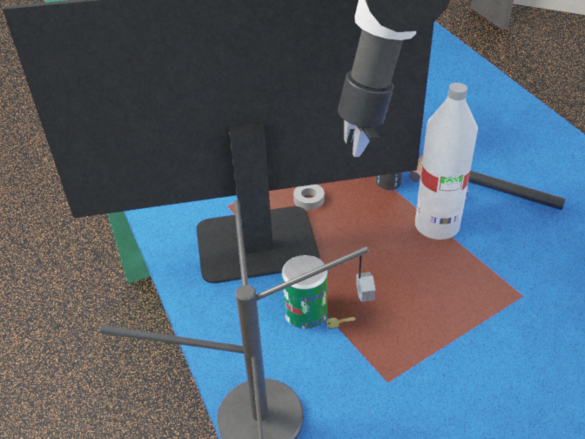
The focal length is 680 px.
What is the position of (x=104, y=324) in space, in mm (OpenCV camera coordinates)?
(-542, 304, 2009)

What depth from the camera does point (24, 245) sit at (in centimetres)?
226.3

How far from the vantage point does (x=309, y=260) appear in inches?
44.31

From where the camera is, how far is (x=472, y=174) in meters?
1.410

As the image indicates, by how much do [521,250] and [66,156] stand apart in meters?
0.825

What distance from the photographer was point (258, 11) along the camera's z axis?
99.4cm

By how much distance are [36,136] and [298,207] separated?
66.91 inches

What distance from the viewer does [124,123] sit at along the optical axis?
107.9cm

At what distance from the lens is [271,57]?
1.047 meters

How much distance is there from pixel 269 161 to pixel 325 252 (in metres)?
0.221

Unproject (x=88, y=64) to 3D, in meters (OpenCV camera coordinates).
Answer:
(-0.295, -0.223, 1.004)

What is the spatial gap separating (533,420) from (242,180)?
1.963ft

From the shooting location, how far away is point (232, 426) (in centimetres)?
101.5

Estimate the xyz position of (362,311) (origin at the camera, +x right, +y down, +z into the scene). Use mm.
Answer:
(122, 159, 1183)

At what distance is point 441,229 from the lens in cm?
128.8

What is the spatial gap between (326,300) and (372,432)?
0.753 ft

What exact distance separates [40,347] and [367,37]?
148.1 centimetres

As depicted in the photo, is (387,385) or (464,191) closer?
(387,385)

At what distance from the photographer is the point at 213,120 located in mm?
1105
